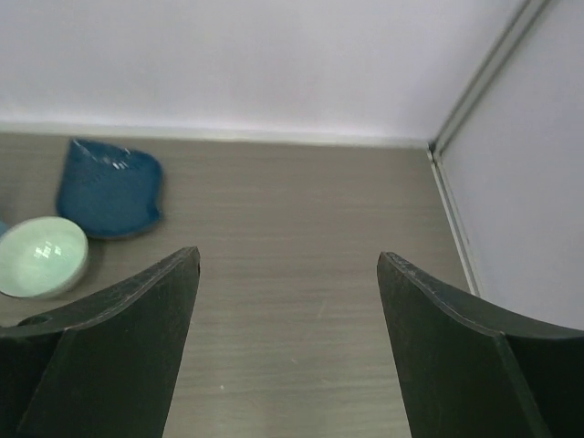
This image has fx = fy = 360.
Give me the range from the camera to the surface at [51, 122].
Estimated at 0.628 meters.
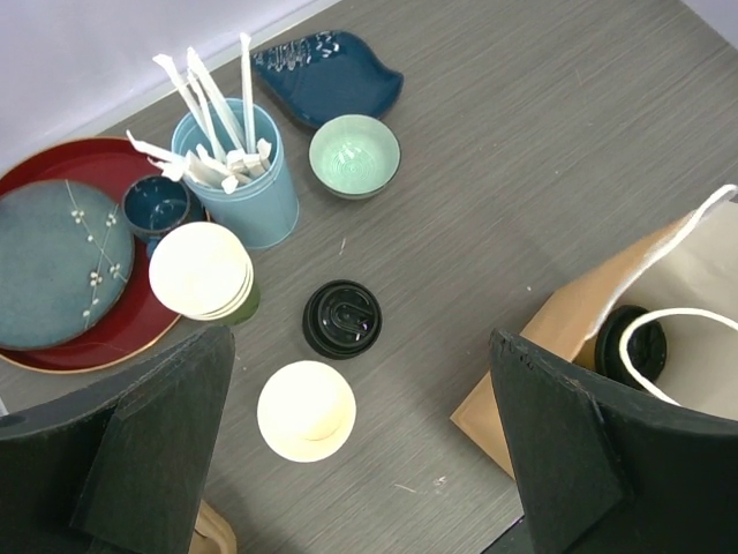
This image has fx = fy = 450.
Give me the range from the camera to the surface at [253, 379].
Estimated at 0.527 meters.
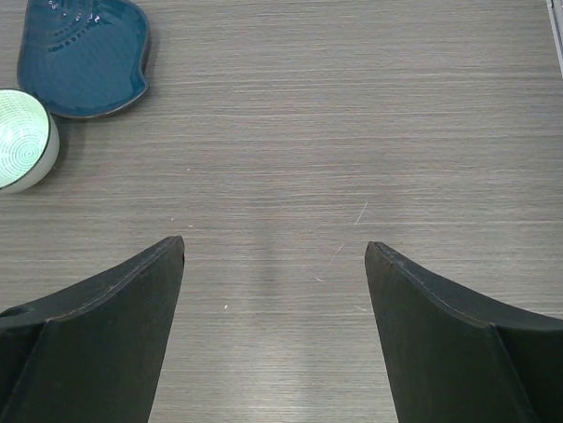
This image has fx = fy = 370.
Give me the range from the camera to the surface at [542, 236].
Estimated at 0.367 meters.
